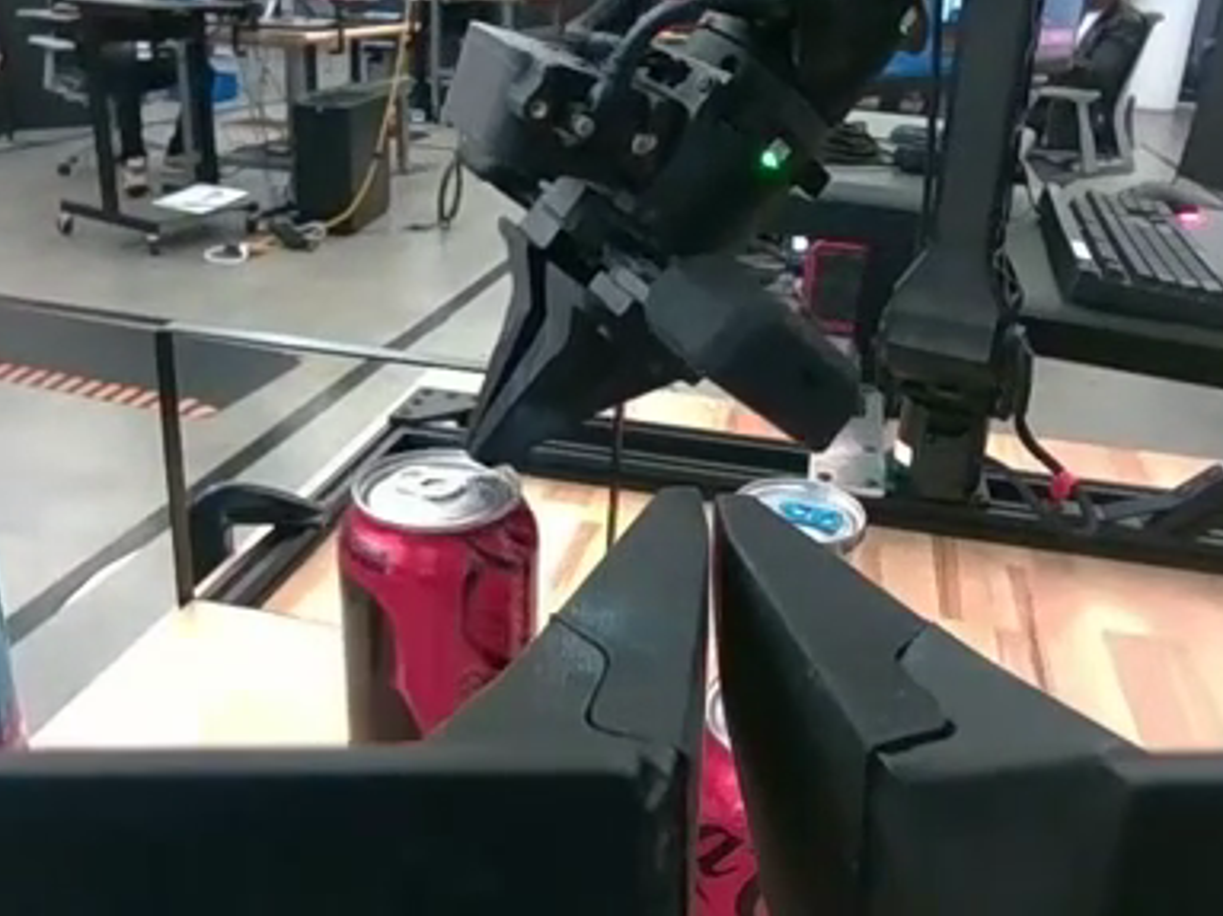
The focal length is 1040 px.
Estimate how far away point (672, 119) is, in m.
0.31
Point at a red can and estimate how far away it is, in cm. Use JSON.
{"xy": [439, 525], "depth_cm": 32.6}
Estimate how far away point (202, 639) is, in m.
0.45
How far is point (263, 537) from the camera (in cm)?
58.7
